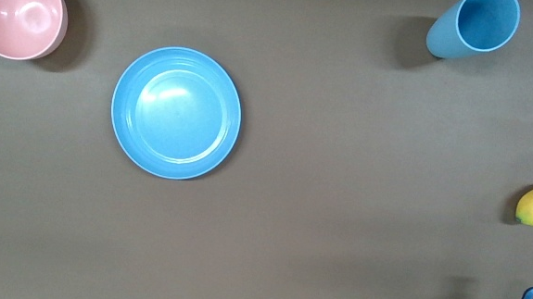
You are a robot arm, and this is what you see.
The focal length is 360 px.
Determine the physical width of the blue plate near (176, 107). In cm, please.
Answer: 19.8 centimetres.
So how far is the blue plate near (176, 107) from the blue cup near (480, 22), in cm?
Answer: 45.8 centimetres.
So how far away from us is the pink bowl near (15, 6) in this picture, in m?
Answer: 0.532 metres.
